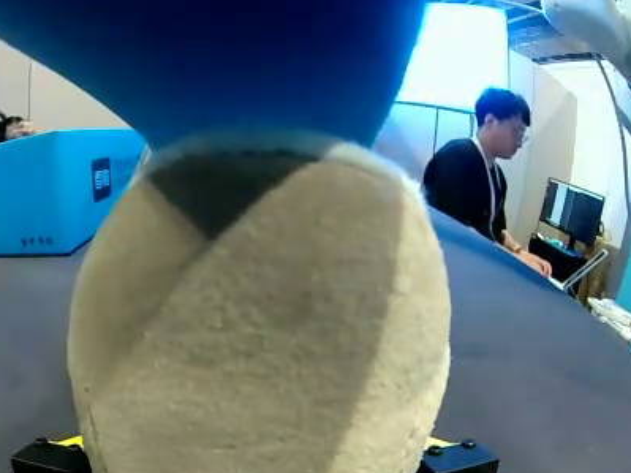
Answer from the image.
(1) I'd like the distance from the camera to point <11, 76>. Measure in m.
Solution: 1.419 meters.
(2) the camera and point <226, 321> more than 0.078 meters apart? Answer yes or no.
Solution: No.
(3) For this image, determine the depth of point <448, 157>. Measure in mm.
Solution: 1219 millimeters.
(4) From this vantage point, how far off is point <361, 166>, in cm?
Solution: 5.5 centimeters.
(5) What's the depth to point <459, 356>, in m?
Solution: 0.208 meters.
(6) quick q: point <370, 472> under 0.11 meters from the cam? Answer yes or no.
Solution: Yes.
